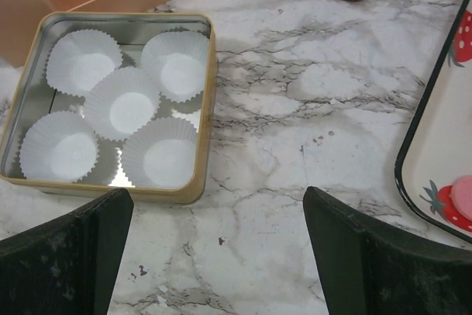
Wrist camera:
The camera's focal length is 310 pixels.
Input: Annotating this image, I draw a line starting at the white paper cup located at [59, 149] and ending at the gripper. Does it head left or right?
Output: right
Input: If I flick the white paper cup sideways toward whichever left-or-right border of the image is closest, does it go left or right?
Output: left
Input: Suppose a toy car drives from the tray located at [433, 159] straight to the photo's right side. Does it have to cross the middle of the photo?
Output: no
